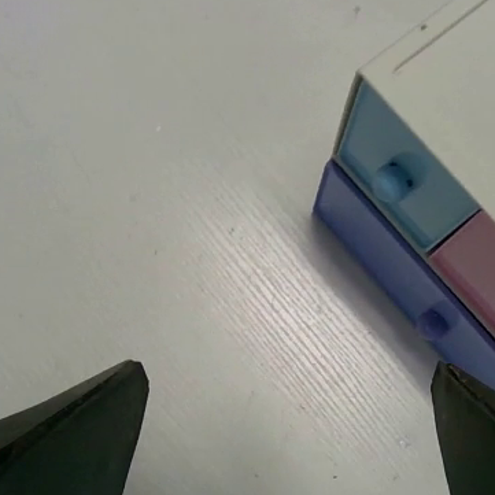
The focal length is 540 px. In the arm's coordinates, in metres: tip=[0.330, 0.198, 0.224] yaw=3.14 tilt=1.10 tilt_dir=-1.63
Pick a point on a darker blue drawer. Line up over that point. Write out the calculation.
Darker blue drawer: at (402, 273)
Spot straight below the gripper: (266, 409)
Gap right in the picture: about 0.078 m
Gap up in the picture: about 0.079 m
Picture right, in the arm's axes = (cos(yaw), sin(yaw)) = (cos(3.14), sin(3.14)) = (-1.000, 0.002)
Picture up, in the arm's axes = (-sin(yaw), cos(yaw)) = (-0.002, -1.000)
Move = gap right * picture right + gap up * picture up = 0.078 * (-1.000, 0.002) + 0.079 * (-0.002, -1.000) = (-0.078, -0.079) m
Target = tip + move = (0.330, 0.198) + (-0.078, -0.079) = (0.252, 0.119) m
Distance to move = sqrt((-0.078)^2 + (-0.079)^2) = 0.111 m
Lined up before the move (within 0.02 m)? 0.111 >= 0.02, so no
